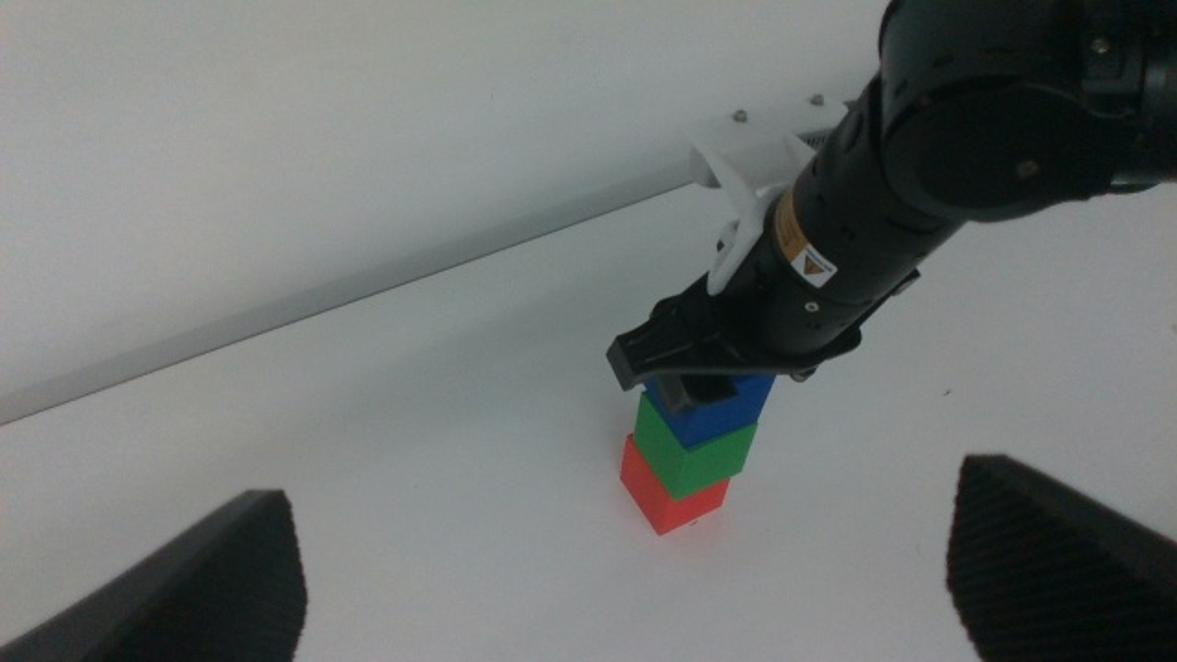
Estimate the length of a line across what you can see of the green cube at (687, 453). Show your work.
Actual size ≈ 6.6 cm
Edge pixels: (635, 440), (742, 468)
Size in pixels = √((742 − 635)² + (468 − 440)²) = 111 px
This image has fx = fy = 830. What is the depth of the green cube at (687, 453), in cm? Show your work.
Distance from the camera = focal length × actual size ÷ size in pixels = 830 × 6.6 ÷ 111 = 49.4 cm
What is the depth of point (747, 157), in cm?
34.8
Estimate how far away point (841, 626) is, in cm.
49.4
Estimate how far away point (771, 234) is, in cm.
32.6
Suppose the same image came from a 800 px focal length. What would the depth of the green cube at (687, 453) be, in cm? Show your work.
Distance from the camera = focal length × actual size ÷ size in pixels = 800 × 6.6 ÷ 111 = 47.6 cm
